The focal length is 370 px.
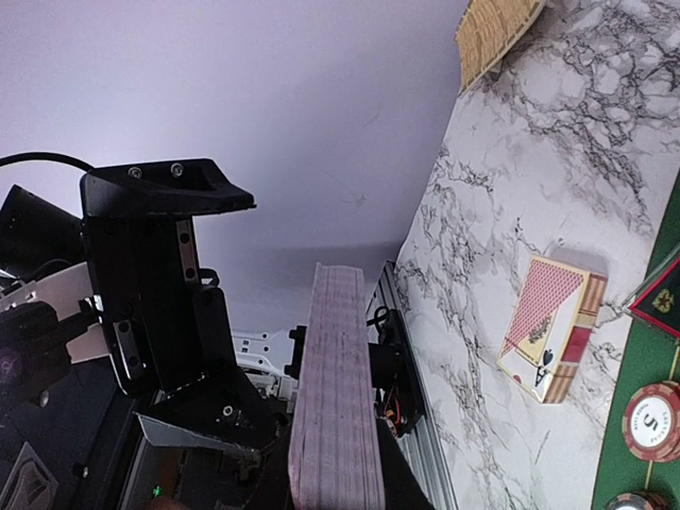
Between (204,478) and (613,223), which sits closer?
(613,223)

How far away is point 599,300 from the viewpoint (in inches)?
7.42

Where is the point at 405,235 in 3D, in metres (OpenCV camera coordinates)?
(0.131, -0.030, 0.644)

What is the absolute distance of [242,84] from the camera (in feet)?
1.629

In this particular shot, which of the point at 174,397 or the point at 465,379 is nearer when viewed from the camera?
the point at 174,397

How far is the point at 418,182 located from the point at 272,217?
253 mm

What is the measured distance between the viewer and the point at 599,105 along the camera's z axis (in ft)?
0.680

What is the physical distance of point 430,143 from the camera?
21.73 inches

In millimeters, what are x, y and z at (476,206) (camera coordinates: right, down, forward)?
(160, -50, 381)

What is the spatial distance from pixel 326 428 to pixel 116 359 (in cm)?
15.6

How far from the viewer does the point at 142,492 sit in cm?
322.2

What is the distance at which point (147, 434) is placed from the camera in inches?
6.10

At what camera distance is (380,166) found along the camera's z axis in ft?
1.883

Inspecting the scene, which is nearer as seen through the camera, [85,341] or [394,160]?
[85,341]

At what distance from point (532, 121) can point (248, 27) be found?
40.0cm

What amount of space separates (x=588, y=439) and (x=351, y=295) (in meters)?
0.194

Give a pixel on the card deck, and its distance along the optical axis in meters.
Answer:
(335, 393), 0.070 meters

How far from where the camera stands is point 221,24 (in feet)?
1.460
